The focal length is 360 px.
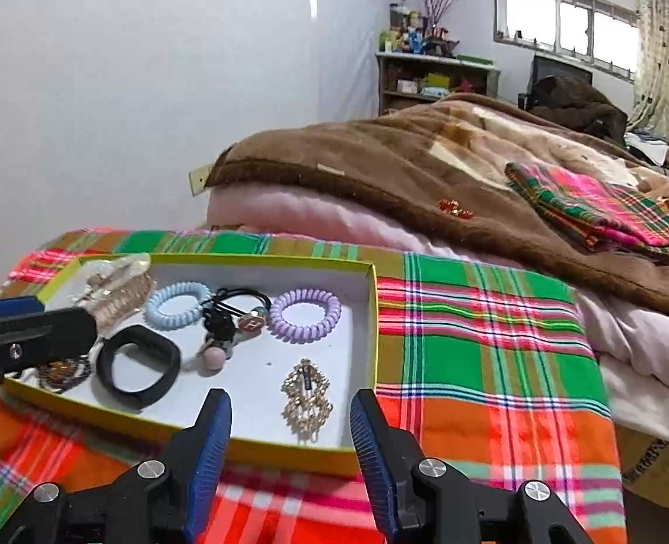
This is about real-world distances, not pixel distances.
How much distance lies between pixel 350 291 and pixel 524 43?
8.385 feet

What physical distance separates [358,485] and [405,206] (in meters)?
0.356

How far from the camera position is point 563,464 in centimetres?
16.2

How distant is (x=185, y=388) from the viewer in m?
0.207

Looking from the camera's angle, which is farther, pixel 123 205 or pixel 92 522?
pixel 123 205

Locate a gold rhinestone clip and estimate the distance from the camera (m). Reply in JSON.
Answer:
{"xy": [305, 402], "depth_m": 0.202}

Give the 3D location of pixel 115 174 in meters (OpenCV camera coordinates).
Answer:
(-0.635, -0.308, 0.907)

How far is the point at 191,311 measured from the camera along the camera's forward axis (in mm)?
256

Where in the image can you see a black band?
(132, 400)

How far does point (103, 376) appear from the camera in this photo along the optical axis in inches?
7.58

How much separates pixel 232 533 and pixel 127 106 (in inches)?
43.58

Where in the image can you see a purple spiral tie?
[331, 320]

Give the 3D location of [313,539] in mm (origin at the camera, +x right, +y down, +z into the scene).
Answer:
(-6, 125, 136)

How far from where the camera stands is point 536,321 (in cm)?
26.6

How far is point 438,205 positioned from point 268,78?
3.750 ft

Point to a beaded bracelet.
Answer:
[62, 373]

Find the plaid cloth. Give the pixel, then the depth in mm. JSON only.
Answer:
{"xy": [466, 361], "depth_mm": 230}

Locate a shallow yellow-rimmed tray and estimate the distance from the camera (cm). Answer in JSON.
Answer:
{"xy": [372, 326], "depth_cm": 22.6}

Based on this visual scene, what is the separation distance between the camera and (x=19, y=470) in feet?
0.451

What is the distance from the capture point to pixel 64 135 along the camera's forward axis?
28.38 inches

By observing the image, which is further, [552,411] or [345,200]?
[345,200]

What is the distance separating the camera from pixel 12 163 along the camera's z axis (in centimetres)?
61.0

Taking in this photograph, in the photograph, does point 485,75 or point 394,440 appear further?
point 485,75
